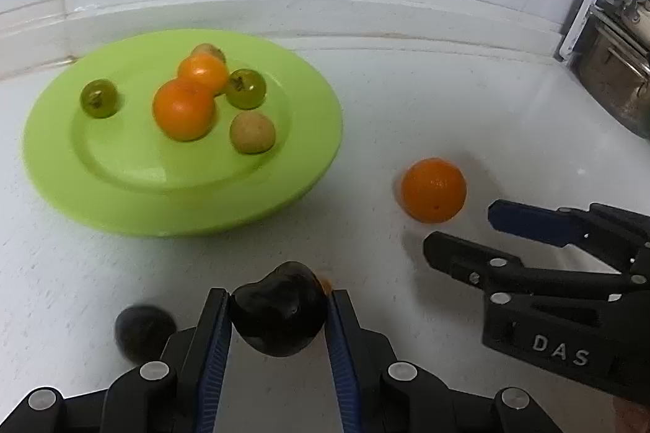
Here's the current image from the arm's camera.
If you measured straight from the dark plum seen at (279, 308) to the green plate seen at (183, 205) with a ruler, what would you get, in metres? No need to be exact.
0.11 m.
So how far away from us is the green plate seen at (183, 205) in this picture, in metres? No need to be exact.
0.20 m.
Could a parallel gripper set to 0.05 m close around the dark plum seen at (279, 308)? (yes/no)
Yes.
